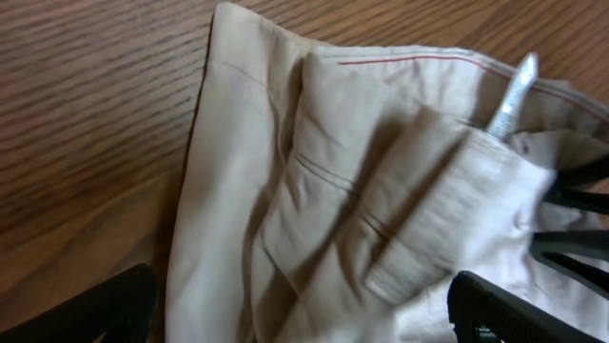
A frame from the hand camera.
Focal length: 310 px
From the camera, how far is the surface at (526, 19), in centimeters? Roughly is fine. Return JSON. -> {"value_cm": 21}
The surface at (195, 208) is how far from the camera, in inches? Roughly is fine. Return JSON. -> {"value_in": 6}
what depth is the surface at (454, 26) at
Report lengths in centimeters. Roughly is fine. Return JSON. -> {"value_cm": 19}
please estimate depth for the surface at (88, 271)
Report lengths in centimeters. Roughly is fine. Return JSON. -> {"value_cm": 13}
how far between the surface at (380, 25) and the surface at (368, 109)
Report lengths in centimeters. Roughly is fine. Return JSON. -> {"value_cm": 5}
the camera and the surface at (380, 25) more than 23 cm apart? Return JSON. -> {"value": false}
